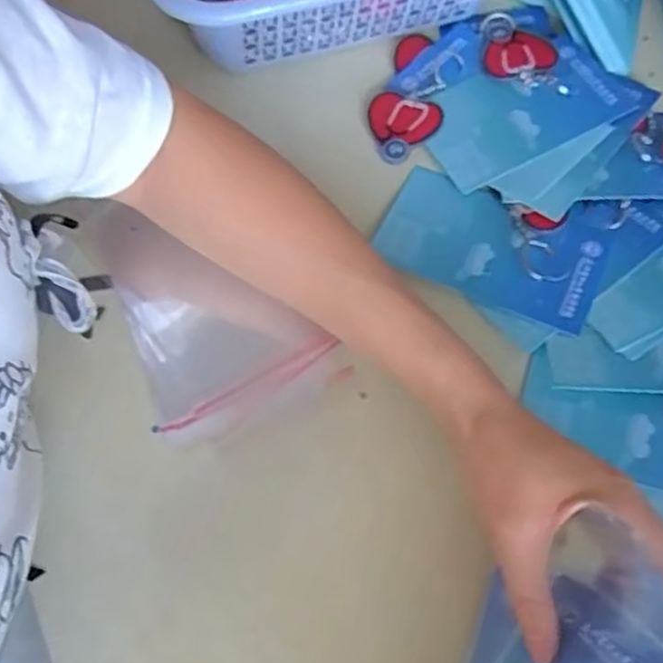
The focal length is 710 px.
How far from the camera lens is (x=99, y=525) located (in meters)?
0.38

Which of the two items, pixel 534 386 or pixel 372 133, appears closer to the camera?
pixel 534 386

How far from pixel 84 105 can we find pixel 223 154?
77mm

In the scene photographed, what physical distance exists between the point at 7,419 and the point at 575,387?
0.29 meters

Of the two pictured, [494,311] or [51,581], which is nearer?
[51,581]

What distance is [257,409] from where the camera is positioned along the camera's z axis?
0.41 meters

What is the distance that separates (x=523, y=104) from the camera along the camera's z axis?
487 millimetres

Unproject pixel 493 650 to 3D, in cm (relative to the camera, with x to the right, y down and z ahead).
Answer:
(7.7, 15.2, 34.0)

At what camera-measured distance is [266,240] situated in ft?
1.21

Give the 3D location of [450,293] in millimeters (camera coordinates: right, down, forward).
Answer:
(72, -23, 432)

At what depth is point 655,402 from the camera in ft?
1.31

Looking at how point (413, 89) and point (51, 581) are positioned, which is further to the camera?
point (413, 89)

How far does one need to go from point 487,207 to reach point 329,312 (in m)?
0.15

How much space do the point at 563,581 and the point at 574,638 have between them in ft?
0.09

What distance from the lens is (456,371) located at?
0.34 m

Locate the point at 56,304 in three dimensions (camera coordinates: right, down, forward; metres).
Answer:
(-0.137, -0.013, 0.355)

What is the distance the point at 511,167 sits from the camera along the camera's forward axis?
467 millimetres

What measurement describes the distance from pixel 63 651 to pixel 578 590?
24.7 cm

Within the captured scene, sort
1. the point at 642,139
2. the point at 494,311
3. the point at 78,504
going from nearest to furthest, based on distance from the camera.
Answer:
the point at 78,504 → the point at 494,311 → the point at 642,139

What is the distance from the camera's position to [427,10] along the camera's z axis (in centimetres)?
50.0

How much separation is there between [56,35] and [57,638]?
0.932ft

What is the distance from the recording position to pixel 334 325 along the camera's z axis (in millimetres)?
385

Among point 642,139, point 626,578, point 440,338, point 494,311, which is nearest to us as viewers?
point 626,578
